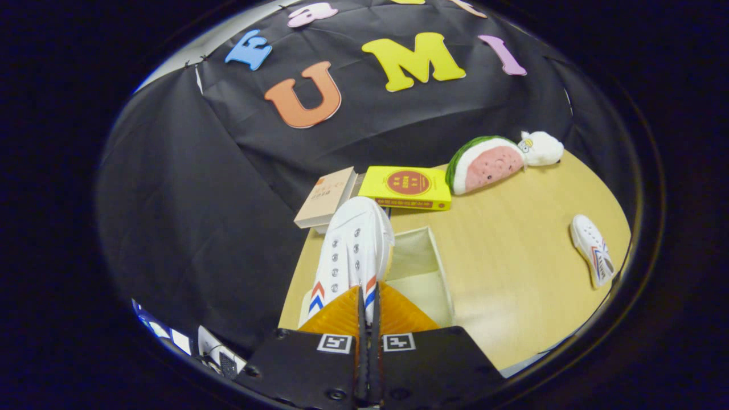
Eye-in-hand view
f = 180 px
1. In the horizontal range covered by the white shoe and the watermelon plush, is the watermelon plush at the left or right end?
right
2. Suppose the white shoe gets carried past the watermelon plush to its far side. Would it go left or right across the image?
right
3. To make the white shoe as far from the camera as the watermelon plush, which way would the white shoe need to move, toward the camera or away from the camera?
away from the camera
4. Would the watermelon plush need a longer hook than the white shoe to pull it in to the camera?
yes
